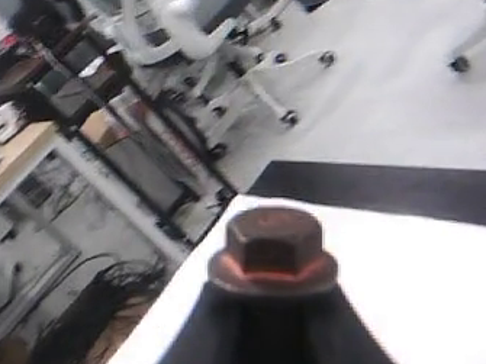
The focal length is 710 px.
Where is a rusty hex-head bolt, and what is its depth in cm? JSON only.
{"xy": [273, 257], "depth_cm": 10.3}
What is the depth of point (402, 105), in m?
2.268
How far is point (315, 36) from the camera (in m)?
3.108
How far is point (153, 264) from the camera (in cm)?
232.3
